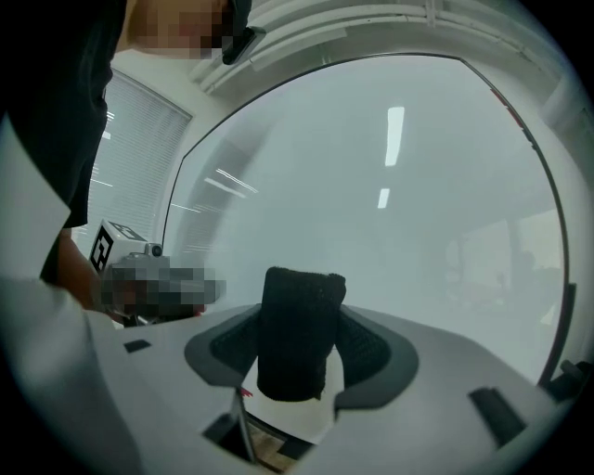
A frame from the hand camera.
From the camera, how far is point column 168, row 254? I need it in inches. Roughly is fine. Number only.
19
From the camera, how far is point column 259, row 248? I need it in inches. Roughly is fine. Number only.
9
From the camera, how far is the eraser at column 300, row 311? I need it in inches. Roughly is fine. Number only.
3
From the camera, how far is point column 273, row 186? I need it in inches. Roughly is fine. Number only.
9
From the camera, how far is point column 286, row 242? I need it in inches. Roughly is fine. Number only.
8
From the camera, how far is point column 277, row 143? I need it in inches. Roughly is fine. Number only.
10
